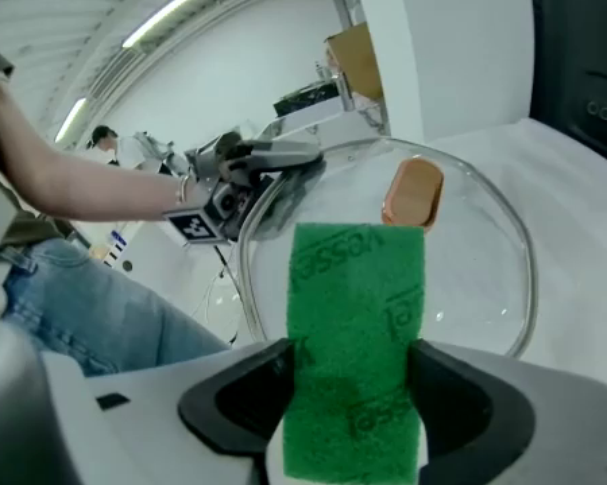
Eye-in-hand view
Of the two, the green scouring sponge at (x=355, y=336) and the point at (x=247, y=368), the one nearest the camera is the point at (x=247, y=368).
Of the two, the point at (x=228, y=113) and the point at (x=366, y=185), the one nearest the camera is the point at (x=366, y=185).
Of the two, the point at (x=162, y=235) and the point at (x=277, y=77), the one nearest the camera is the point at (x=162, y=235).
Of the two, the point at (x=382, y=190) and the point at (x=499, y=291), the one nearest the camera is the point at (x=499, y=291).
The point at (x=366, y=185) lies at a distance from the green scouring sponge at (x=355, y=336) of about 223 millimeters.
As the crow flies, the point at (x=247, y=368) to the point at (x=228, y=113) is 4185 millimeters.
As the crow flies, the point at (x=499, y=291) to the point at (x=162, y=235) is 2565 millimeters.
